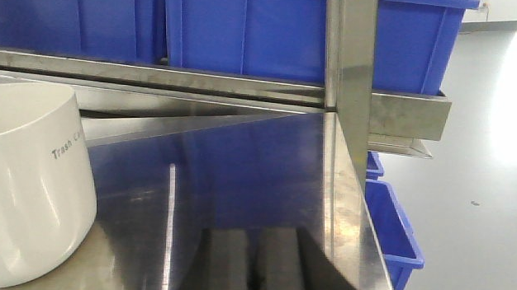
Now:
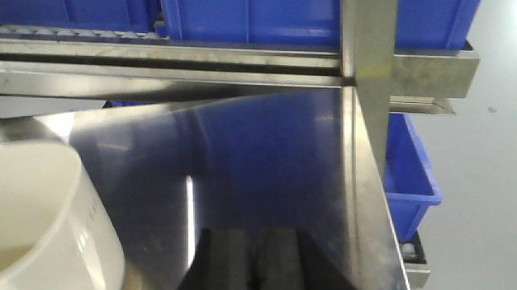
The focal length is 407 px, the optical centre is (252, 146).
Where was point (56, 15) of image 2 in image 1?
[70, 38]
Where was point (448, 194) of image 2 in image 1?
[434, 275]
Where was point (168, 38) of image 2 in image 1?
[168, 65]
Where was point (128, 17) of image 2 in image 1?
[135, 44]
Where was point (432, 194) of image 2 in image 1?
[414, 257]
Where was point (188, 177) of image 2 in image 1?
[173, 170]
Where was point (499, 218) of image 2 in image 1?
out of view
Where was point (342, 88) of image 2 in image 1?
[325, 113]
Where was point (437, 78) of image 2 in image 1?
[413, 119]
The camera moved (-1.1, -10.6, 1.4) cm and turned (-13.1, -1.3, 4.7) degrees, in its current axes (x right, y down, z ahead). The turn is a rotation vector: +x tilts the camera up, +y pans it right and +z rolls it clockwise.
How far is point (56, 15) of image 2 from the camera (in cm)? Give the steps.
Match in image 1: (70, 38)
Lens distortion: small
With the camera's turn undone = (70, 38) rotated by (13.1, 1.3, -4.7) degrees = (53, -51)
Shift in y = -51 - 15 = -66 px
Pixels from centre = -51 - 146 = -197 px
Depth = (focal length · move down - pixels from centre · move ahead) / shift = (407 · (-10.6) - (-197) · 1.4) / (-66) = (-4314.2 - (-275.8)) / (-66) = -4038.4 / (-66) = 61.2 cm
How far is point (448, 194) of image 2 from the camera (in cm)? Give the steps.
Match in image 1: (434, 275)
Lens distortion: small
With the camera's turn undone = (434, 275) rotated by (13.1, 1.3, -4.7) degrees = (444, 164)
Shift in y = 164 - 194 = -30 px
Pixels from centre = 164 - 146 = 18 px
Depth = (focal length · move down - pixels from centre · move ahead) / shift = (407 · (-10.6) - 18 · 1.4) / (-30) = (-4314.2 - 25.2) / (-30) = -4339.4 / (-30) = 144.6 cm
